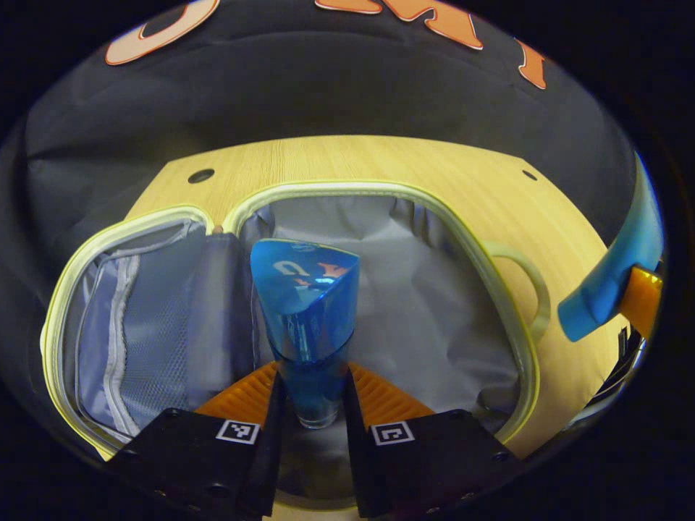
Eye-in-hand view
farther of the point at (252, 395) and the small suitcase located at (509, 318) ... the small suitcase located at (509, 318)
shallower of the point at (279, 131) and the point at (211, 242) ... the point at (211, 242)
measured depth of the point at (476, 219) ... 334mm
